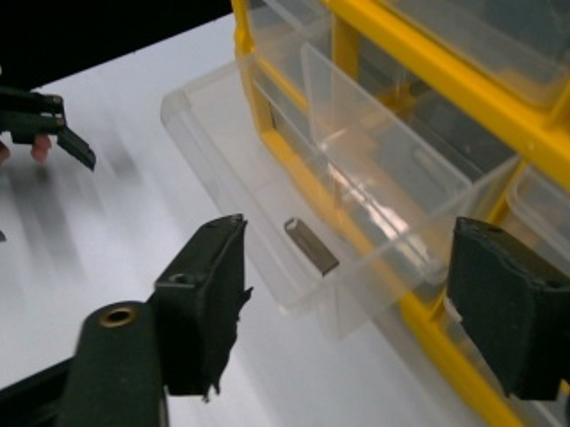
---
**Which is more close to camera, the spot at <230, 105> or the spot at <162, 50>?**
In the comparison between the spot at <230, 105> and the spot at <162, 50>, the closer to the camera is the spot at <230, 105>.

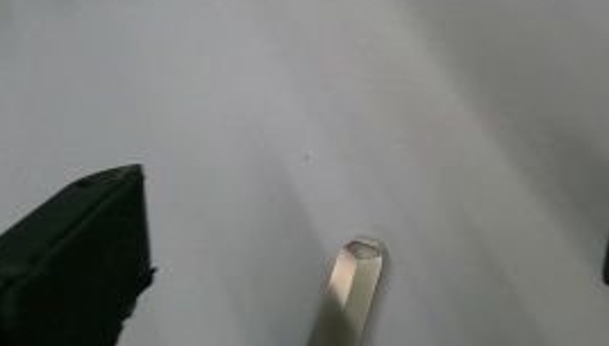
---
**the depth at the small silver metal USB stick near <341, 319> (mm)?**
The small silver metal USB stick near <341, 319> lies at roughly 128 millimetres from the camera.

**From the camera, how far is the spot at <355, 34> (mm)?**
The picture puts the spot at <355, 34> at a depth of 169 millimetres.

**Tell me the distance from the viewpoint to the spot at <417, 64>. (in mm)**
The camera sees the spot at <417, 64> at a depth of 160 millimetres.

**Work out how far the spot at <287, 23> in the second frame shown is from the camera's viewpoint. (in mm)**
Relative to the camera, the spot at <287, 23> in the second frame shown sits at a depth of 177 millimetres.

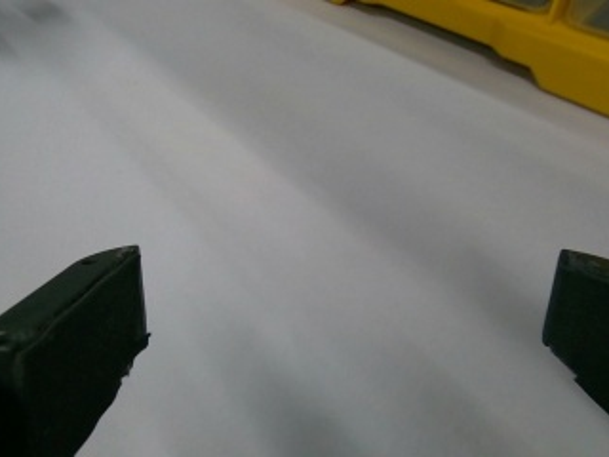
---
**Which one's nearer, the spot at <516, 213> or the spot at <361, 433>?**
Of the spot at <516, 213> and the spot at <361, 433>, the one in front from the camera's view is the spot at <361, 433>.

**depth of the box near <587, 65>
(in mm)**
The camera sees the box near <587, 65> at a depth of 177 millimetres.

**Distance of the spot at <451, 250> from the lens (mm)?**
The spot at <451, 250> sits 151 millimetres from the camera.

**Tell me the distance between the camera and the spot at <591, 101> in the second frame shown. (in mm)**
The spot at <591, 101> in the second frame shown lies at roughly 144 millimetres from the camera.

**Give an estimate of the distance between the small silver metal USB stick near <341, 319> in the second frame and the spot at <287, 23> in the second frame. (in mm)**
The small silver metal USB stick near <341, 319> in the second frame and the spot at <287, 23> in the second frame are 105 millimetres apart.

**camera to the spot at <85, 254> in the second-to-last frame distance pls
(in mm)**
From the look of it, the spot at <85, 254> in the second-to-last frame is 70 millimetres from the camera.

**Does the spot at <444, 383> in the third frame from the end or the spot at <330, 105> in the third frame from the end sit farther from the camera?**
Out of the spot at <444, 383> in the third frame from the end and the spot at <330, 105> in the third frame from the end, the one further from the camera is the spot at <444, 383> in the third frame from the end.

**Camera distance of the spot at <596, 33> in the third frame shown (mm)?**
The depth at the spot at <596, 33> in the third frame shown is 178 millimetres.

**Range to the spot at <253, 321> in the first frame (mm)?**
The spot at <253, 321> in the first frame appears at a camera distance of 318 millimetres.

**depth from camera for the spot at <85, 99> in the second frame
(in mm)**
The estimated depth of the spot at <85, 99> in the second frame from the camera is 177 millimetres.

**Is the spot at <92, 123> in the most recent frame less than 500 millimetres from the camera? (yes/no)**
Yes

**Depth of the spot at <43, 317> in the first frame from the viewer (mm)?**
The spot at <43, 317> in the first frame lies at roughly 341 millimetres from the camera.

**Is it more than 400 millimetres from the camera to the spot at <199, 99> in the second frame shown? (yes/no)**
No

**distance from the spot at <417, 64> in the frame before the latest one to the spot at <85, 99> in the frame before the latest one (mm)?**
Taking depth into account, the spot at <417, 64> in the frame before the latest one and the spot at <85, 99> in the frame before the latest one are 116 millimetres apart.

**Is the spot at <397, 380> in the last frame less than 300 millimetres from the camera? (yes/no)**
Yes

